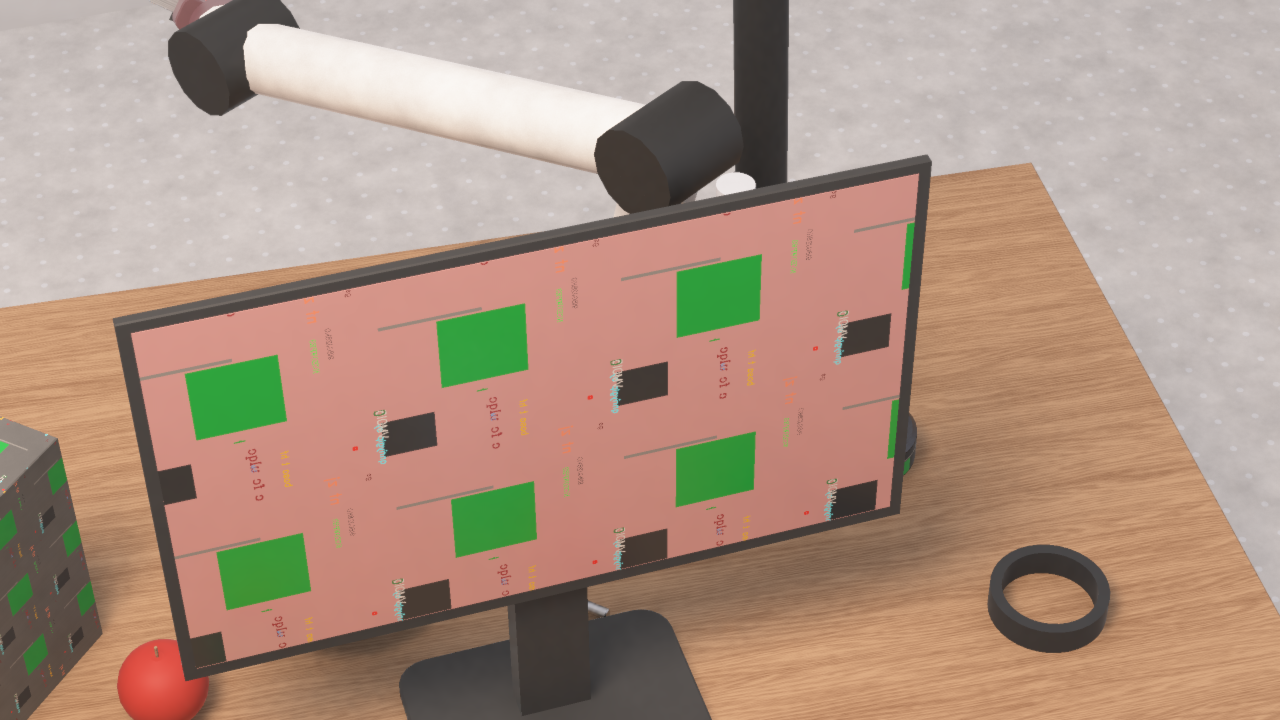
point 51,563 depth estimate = 6.1 feet
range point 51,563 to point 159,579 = 0.5 feet
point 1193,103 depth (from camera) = 12.6 feet
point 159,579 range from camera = 6.5 feet
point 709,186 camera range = 12.1 feet
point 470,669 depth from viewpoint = 6.2 feet
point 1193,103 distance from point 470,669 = 7.5 feet
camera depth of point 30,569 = 6.0 feet
